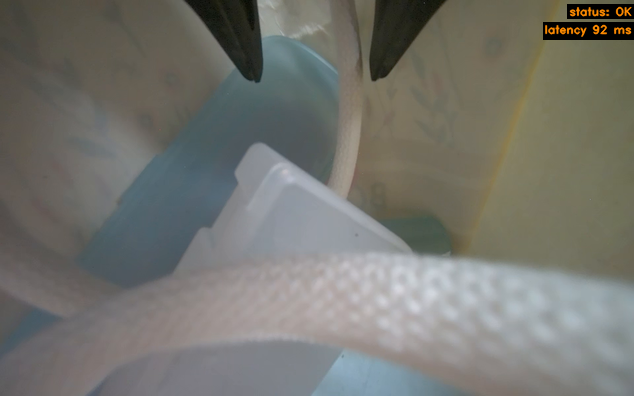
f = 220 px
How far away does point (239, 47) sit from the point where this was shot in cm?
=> 7.5
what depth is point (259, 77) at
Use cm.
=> 9.2
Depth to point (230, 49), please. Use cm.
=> 7.5
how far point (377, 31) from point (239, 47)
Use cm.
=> 4.9
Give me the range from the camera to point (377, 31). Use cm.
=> 8.0
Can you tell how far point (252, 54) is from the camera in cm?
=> 8.3
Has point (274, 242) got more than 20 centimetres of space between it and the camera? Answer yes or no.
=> no
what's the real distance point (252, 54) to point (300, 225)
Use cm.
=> 6.3
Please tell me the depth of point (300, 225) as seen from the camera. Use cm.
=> 6.4
